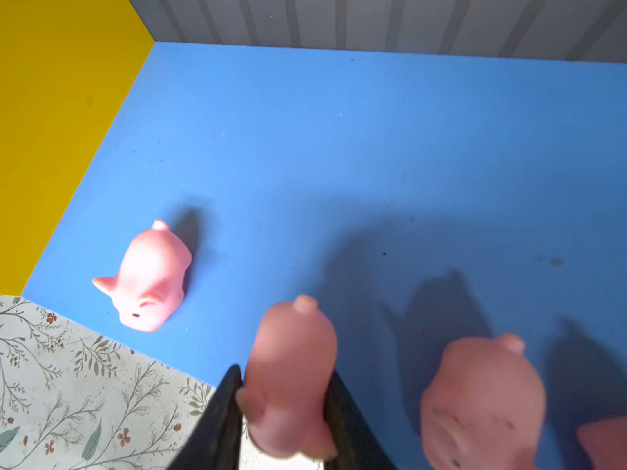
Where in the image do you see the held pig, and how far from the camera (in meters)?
(294, 346), 0.082 meters

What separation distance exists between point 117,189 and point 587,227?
0.250 m

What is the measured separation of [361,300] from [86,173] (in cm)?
19.7

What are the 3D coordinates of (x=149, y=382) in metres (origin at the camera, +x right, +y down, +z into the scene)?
(-0.171, 0.143, 0.259)

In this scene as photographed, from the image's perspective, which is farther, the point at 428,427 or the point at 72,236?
the point at 72,236

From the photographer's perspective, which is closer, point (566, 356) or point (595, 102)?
point (566, 356)

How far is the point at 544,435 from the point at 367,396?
6.3cm

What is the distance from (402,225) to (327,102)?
8.5cm

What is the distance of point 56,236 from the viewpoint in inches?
6.05

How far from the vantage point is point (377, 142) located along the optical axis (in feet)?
0.497

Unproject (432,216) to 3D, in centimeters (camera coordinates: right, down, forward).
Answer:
(5.7, -0.9, 13.6)

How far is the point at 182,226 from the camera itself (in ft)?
0.483

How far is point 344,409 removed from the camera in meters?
0.076

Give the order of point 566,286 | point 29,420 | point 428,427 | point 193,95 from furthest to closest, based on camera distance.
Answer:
point 29,420 > point 193,95 > point 566,286 > point 428,427

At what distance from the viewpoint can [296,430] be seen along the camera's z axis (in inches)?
3.05

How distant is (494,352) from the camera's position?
0.327 feet

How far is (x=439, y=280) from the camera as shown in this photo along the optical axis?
127 millimetres

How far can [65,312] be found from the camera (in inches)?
5.44
